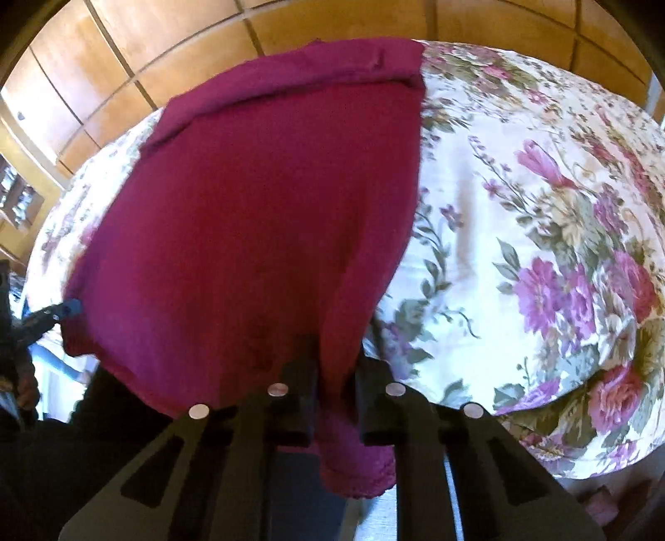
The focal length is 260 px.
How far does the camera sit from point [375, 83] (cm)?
20.3 cm or so.
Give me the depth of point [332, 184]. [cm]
Maybe 15.5 cm.
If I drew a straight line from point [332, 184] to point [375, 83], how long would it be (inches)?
Roughly 6.0 in.
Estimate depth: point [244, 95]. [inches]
I'd say 9.3 in.
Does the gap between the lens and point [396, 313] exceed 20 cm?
Nope.
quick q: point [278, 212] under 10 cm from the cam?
Nope.
